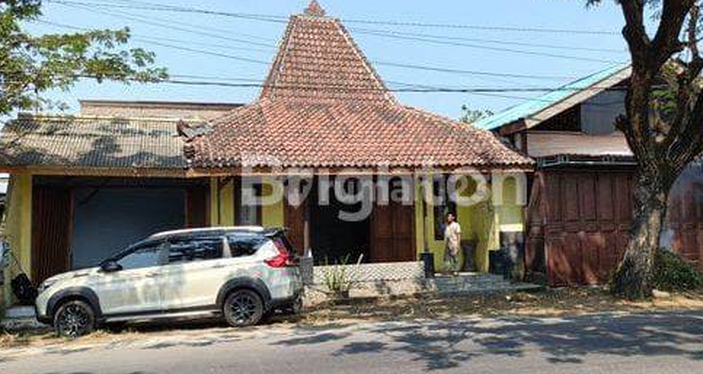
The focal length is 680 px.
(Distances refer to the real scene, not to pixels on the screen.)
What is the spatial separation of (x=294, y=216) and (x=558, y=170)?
659 centimetres

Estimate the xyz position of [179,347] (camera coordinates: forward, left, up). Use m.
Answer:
(9.67, 2.39, -2.24)

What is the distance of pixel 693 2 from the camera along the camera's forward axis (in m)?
12.3

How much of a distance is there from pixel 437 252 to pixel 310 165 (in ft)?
15.7

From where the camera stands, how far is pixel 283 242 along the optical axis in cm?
1209

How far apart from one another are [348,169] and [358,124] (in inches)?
111

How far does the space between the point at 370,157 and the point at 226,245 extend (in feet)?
15.9

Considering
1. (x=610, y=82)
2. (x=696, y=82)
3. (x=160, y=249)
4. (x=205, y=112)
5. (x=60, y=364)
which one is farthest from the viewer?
(x=205, y=112)

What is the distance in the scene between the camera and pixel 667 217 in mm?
17299

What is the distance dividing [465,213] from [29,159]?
34.4 ft

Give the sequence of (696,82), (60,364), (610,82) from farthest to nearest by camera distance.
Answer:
(610,82) → (696,82) → (60,364)

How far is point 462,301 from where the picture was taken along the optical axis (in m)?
14.2

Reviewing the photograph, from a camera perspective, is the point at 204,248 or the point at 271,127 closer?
the point at 204,248

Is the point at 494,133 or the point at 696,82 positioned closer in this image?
the point at 696,82

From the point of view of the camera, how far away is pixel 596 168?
55.7ft

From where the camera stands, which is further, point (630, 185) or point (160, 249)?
point (630, 185)

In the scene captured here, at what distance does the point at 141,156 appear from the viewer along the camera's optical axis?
15.8 metres

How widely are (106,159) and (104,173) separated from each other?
0.66m

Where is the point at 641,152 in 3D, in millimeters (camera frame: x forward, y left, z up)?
(13479, -5818, 702)

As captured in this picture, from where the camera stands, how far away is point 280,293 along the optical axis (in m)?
11.6

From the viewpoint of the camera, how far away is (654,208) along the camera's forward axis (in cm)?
1334

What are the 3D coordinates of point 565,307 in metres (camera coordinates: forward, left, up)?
(12.73, -4.04, -2.28)

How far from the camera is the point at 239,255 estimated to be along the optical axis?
11658 mm
